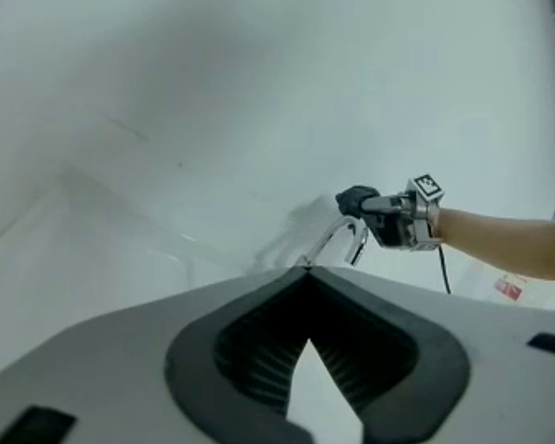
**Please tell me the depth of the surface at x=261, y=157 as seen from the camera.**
I'd estimate 50.5 cm.

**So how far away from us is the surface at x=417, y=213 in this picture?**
I'd say 46.2 cm.

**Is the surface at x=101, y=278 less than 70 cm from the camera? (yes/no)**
yes

